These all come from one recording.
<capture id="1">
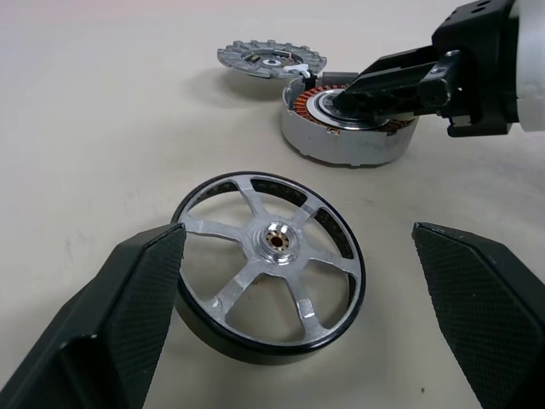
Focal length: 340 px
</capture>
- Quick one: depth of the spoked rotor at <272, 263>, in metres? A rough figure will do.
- 0.13 metres.
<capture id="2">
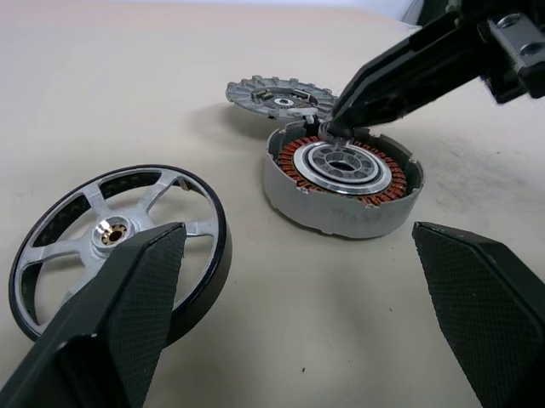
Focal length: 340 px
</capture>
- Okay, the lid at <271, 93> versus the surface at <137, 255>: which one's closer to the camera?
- The surface at <137, 255>.
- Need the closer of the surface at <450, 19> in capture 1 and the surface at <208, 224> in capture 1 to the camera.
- The surface at <208, 224> in capture 1.
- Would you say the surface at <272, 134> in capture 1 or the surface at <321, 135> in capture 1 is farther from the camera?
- The surface at <272, 134> in capture 1.
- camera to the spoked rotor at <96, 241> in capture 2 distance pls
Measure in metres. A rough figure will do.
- 0.13 metres.
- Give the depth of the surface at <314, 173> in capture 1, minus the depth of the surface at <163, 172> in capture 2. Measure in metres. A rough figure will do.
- 0.04 metres.
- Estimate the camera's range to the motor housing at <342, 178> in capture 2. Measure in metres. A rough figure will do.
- 0.18 metres.
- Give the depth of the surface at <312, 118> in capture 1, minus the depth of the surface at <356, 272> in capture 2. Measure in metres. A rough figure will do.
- 0.06 metres.
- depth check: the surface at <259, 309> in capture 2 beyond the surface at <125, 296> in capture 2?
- Yes.
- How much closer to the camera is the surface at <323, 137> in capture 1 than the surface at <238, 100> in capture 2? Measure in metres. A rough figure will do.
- 0.04 metres.
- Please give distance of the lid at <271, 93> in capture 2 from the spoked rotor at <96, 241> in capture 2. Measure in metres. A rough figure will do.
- 0.19 metres.
